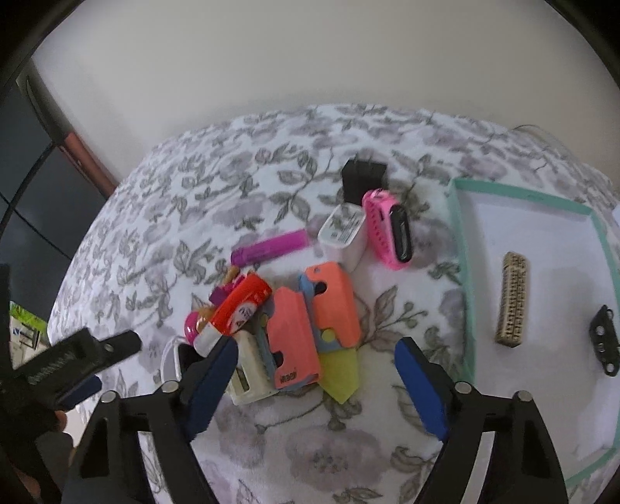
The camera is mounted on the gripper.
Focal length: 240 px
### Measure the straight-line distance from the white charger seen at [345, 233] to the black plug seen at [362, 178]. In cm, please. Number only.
5.7

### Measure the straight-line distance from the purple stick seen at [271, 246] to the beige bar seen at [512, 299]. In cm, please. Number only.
22.4

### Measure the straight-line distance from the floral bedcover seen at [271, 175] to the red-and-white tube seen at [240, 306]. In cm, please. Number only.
20.6

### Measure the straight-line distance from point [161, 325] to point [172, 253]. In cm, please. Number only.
9.9

